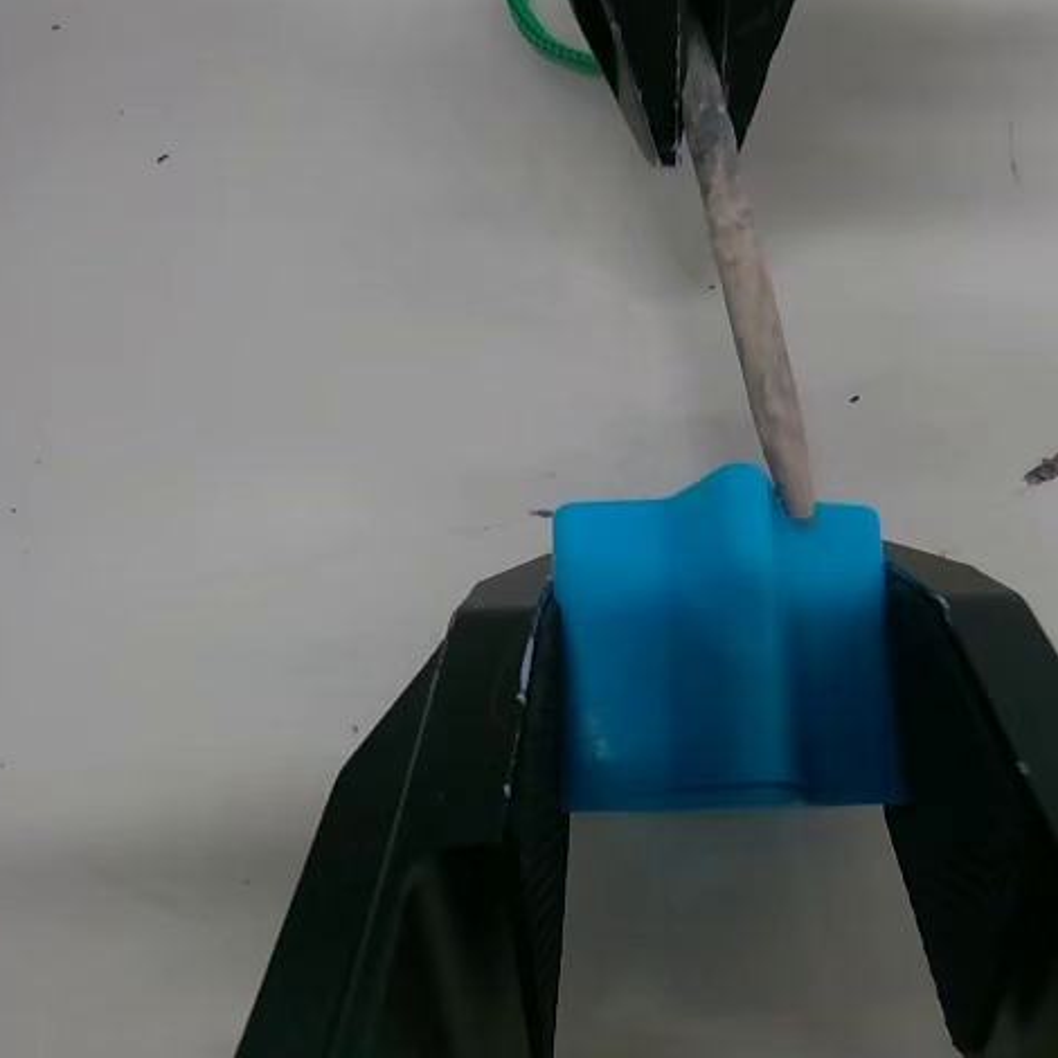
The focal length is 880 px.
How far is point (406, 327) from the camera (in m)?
0.11
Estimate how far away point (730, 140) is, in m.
0.09
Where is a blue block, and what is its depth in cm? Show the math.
Pixel: (728, 651)
Edges: (715, 472), (733, 807)
Apparent size = √((733 − 715)² + (807 − 472)²) = 335 px
Actual size ≈ 2.9 cm
Depth = focal length × actual size ÷ apparent size = 880 × 2.9 ÷ 335 = 7.6 cm
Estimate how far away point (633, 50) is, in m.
0.09
